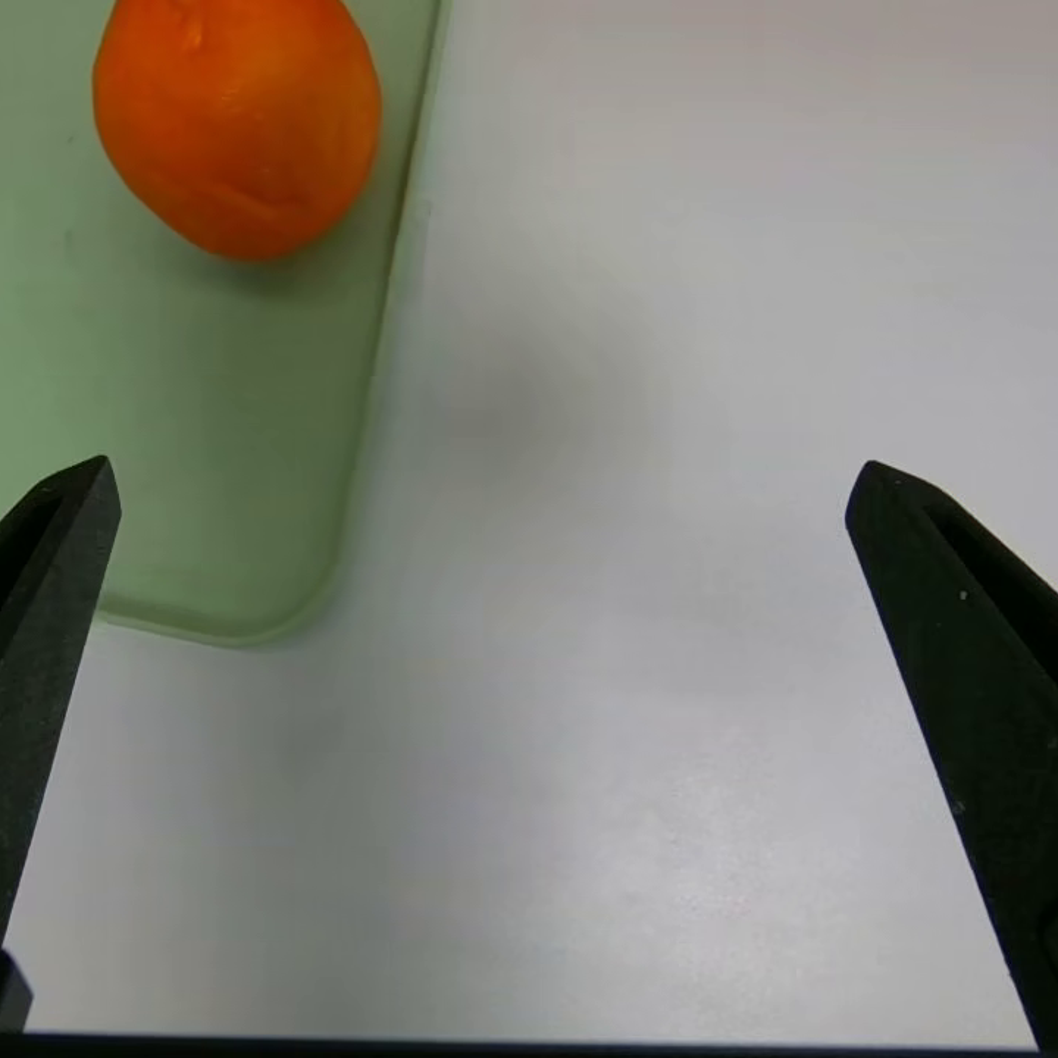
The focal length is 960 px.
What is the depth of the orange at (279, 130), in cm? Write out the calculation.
Physical span: about 7.2 cm
Opposite edges: (97, 130), (379, 130)
Apparent span = 379 - 97 = 282 px
Distance = focal length * physical span / apparent span = 960 * 7.2 / 282 = 24.5 cm
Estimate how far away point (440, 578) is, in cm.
28.6
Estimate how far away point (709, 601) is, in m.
0.28
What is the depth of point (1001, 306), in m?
0.27
